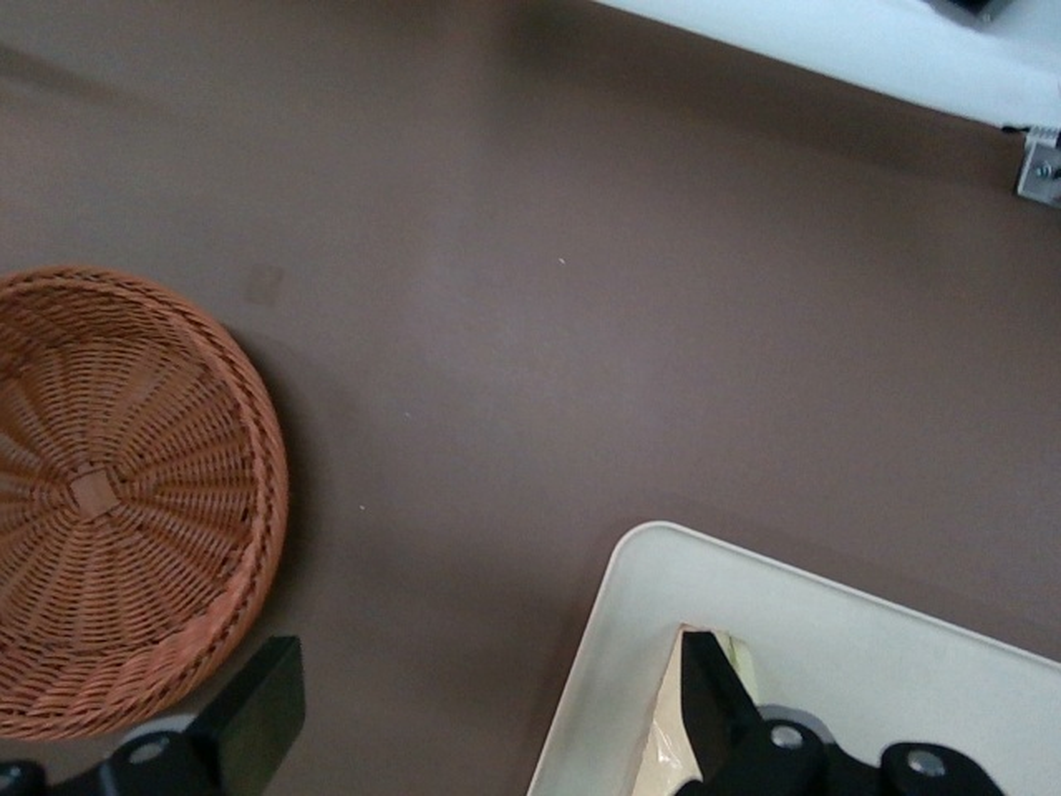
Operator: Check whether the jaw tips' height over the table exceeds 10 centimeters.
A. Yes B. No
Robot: A
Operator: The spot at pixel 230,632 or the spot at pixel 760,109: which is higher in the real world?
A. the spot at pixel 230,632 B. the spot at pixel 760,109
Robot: A
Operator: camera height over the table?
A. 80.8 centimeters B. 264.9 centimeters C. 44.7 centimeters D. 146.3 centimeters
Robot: C
